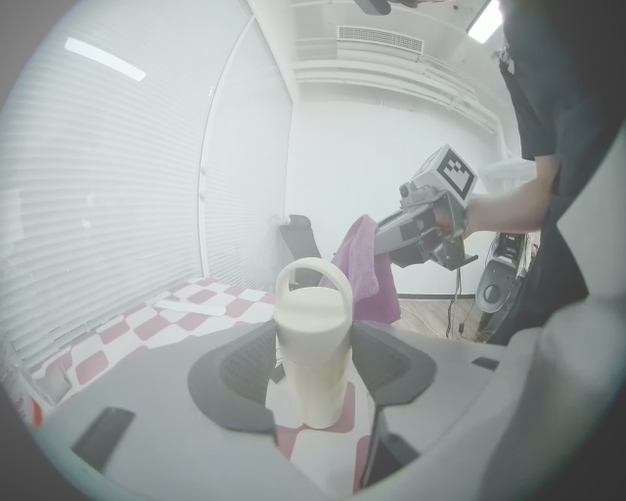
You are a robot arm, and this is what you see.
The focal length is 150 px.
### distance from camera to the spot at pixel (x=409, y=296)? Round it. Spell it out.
Six feet.

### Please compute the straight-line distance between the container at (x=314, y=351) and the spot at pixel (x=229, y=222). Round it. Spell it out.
Three feet.

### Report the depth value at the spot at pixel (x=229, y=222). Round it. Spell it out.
Two feet.

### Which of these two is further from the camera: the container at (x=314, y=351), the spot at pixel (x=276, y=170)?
The spot at pixel (x=276, y=170).

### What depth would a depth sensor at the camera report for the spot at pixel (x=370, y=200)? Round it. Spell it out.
Five feet.

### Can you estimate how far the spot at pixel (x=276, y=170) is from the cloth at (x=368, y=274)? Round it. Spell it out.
Five feet.

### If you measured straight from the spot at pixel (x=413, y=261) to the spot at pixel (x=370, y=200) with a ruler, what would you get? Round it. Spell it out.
Five feet.

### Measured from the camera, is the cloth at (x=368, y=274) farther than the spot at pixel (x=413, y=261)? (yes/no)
No.

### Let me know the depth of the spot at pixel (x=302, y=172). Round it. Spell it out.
Five feet.

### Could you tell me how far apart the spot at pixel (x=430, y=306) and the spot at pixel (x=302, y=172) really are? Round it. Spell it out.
Eight feet.

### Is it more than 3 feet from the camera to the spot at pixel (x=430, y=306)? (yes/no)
Yes.

